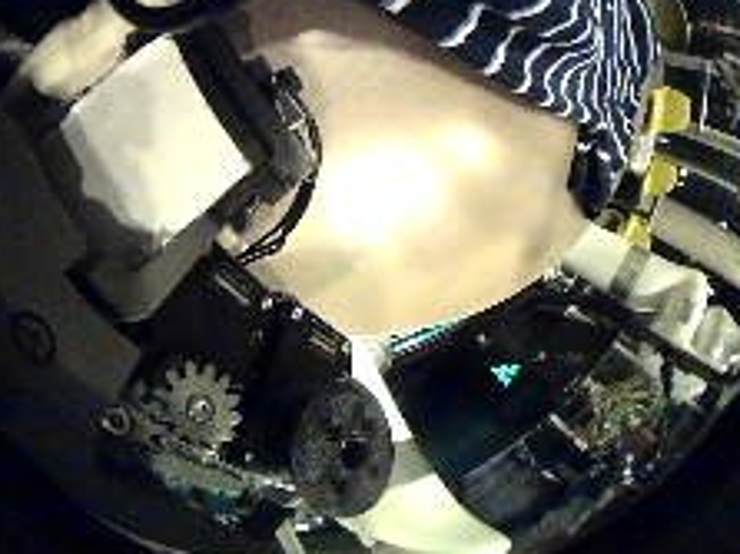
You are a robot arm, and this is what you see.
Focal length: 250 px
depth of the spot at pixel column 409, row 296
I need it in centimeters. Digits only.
18.1
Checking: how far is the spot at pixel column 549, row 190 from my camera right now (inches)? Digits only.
7.1
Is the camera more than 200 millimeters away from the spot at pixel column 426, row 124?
nope
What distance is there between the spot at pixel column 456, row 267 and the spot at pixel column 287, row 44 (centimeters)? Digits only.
16.9
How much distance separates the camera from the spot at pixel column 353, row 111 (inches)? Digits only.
3.2
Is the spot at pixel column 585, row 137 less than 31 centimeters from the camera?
yep
